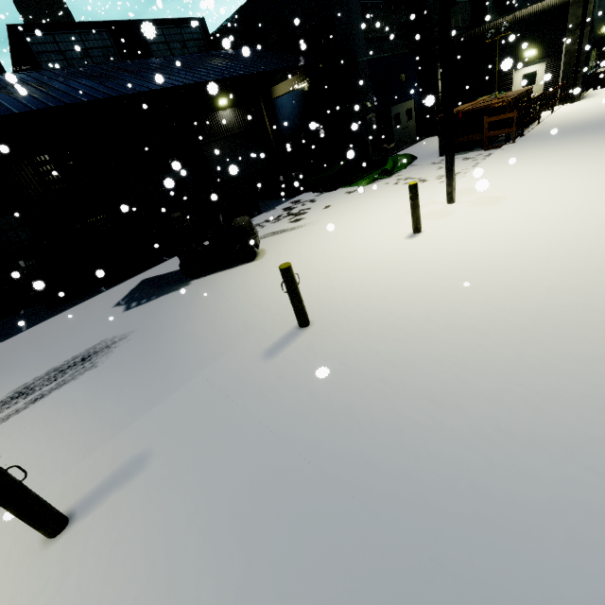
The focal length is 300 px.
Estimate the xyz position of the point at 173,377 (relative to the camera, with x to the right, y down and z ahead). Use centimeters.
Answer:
(-224, 130, 525)

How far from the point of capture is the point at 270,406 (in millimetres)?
3877

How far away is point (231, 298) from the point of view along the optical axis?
24.4 feet

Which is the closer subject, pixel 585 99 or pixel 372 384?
pixel 372 384

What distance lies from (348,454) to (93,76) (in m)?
17.0

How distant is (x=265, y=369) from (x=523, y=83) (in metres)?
7.58

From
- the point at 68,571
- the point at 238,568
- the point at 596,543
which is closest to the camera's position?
the point at 596,543

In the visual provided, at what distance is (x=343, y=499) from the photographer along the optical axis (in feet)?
8.87

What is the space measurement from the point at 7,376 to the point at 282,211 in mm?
11058

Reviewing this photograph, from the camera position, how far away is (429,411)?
3.19 metres

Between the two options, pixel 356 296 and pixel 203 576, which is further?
pixel 356 296

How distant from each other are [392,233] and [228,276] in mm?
4696

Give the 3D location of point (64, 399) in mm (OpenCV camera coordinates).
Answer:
(-4424, 1803, 5629)

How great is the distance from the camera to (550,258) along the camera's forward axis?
492 centimetres

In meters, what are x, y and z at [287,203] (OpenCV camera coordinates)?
(-0.74, -5.00, 15.32)

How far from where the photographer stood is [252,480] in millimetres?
3086

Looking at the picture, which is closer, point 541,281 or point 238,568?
point 238,568

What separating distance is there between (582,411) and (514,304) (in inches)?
70.1

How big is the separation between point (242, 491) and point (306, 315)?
275 centimetres

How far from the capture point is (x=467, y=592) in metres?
2.01

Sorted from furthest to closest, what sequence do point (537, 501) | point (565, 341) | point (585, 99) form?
point (585, 99) > point (565, 341) > point (537, 501)

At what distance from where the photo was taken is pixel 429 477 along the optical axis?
2660 millimetres

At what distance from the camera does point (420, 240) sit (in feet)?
22.6
